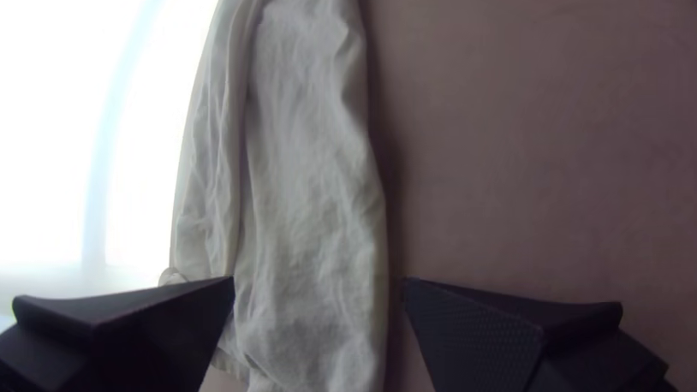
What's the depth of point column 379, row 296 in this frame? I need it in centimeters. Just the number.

12.9

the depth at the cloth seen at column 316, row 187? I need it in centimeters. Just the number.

17.1

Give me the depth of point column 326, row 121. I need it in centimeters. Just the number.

17.3

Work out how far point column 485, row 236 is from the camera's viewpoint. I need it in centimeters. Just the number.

10.1

